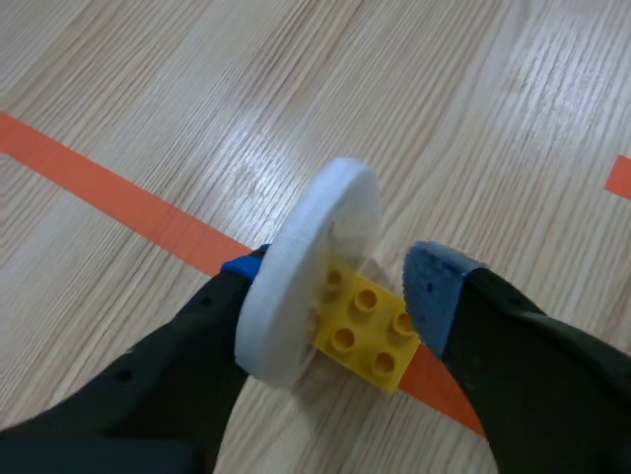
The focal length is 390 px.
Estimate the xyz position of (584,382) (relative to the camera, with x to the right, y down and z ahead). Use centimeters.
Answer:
(4.8, 2.5, 7.0)

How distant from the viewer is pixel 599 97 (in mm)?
191

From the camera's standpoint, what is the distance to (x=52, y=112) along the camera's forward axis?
239 millimetres

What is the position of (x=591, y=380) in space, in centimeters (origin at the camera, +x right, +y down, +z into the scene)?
(4.9, 2.4, 6.8)

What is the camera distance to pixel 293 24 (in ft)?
0.770

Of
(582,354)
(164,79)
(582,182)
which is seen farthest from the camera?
(164,79)

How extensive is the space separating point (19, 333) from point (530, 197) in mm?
258

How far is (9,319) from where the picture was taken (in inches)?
7.73

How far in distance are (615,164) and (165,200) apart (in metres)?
0.222

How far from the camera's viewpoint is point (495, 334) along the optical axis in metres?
0.096

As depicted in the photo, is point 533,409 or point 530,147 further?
point 530,147

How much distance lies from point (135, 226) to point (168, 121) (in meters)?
0.065

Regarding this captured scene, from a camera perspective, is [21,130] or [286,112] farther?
[21,130]

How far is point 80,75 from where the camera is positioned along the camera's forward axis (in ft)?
0.807

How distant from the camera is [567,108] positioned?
0.191m

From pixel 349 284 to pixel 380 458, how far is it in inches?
2.75

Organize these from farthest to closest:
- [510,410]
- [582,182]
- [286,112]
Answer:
1. [286,112]
2. [582,182]
3. [510,410]

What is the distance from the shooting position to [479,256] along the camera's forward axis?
0.173 metres

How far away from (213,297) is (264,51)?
182 millimetres

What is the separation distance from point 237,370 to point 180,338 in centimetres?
3.1

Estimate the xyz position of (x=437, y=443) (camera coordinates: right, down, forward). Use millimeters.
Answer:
(47, 79, 152)

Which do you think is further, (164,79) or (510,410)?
(164,79)

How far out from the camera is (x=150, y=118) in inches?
8.90
